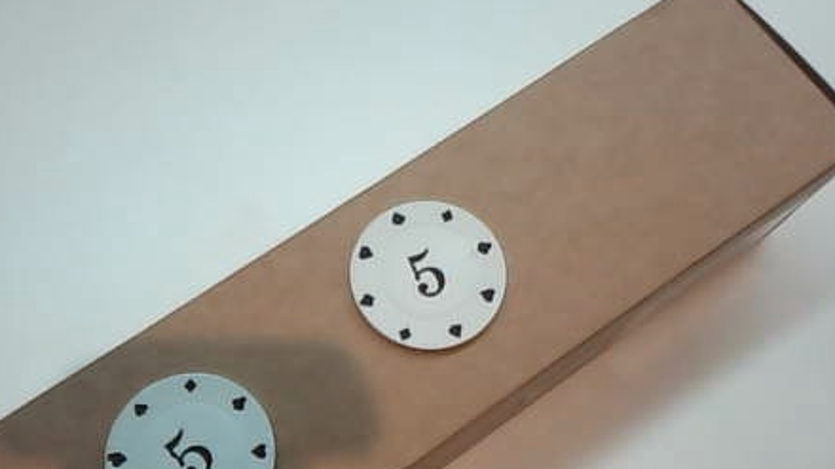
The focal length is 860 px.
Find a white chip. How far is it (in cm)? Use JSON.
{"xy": [190, 454], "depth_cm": 19.7}
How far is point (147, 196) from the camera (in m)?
0.288
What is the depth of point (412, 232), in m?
0.214
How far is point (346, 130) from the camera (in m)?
0.297
